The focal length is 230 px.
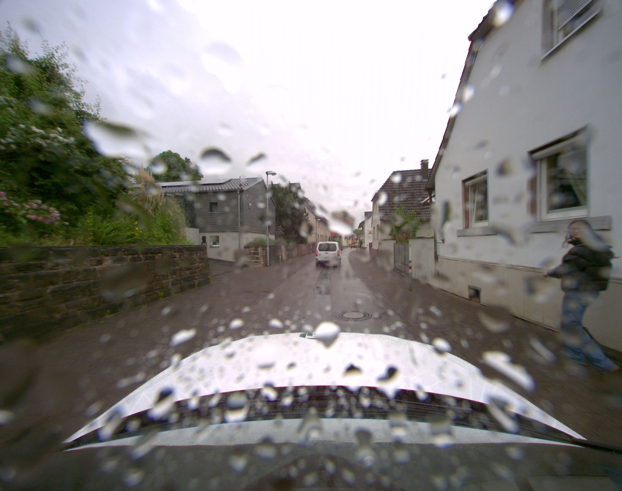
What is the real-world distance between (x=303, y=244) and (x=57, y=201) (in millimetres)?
25312

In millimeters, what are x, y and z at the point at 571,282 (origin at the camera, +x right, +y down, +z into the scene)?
(2949, 434, 2681)

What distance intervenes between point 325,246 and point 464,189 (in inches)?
421

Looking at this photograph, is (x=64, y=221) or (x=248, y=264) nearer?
(x=64, y=221)

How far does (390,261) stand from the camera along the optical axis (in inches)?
616

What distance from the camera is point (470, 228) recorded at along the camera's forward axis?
5.74m

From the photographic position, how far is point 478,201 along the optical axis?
6.11 m

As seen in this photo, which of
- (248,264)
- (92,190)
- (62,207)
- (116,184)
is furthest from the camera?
(248,264)

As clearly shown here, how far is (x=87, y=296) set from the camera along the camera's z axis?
14.6 feet

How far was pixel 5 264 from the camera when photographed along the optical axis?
340cm

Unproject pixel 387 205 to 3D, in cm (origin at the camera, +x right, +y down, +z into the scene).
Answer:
(625, -326, 2008)

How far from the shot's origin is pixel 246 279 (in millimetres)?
10038

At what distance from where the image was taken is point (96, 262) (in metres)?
4.70

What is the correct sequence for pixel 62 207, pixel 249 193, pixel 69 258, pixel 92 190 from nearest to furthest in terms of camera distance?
pixel 69 258 → pixel 62 207 → pixel 92 190 → pixel 249 193

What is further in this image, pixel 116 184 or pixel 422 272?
pixel 422 272

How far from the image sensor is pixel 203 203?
15909mm

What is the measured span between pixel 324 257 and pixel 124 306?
39.8 feet

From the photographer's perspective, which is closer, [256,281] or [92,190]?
[92,190]

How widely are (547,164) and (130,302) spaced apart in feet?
29.4

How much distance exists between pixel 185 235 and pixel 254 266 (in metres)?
6.44

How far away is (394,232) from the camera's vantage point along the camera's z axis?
1742 centimetres

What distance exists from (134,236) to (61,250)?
2383 mm

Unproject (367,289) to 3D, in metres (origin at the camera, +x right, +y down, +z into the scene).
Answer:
(1.78, 1.56, 8.01)
